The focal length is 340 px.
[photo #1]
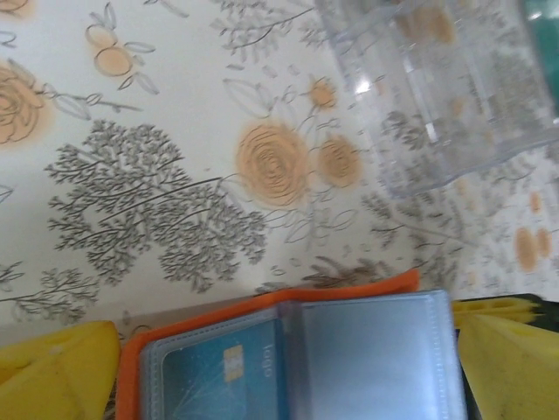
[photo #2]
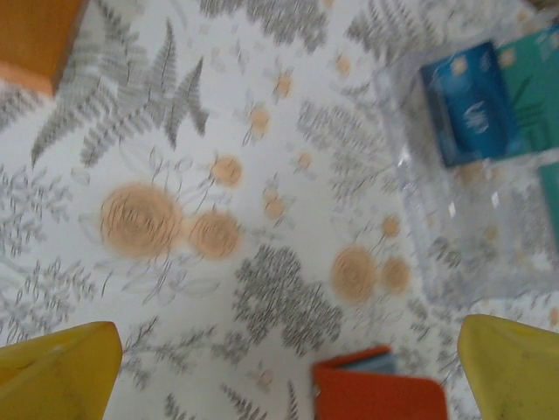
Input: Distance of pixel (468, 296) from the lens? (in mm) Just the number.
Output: 297
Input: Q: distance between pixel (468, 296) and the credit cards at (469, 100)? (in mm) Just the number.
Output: 166
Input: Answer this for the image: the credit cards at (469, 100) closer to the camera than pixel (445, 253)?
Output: Yes.
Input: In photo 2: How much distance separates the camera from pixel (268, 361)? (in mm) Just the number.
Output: 204
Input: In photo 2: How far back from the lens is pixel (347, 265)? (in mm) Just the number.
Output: 244
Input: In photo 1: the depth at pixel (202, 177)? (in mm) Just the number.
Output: 142
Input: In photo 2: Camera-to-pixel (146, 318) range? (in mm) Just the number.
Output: 175
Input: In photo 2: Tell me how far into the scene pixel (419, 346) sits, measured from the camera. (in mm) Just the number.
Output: 268
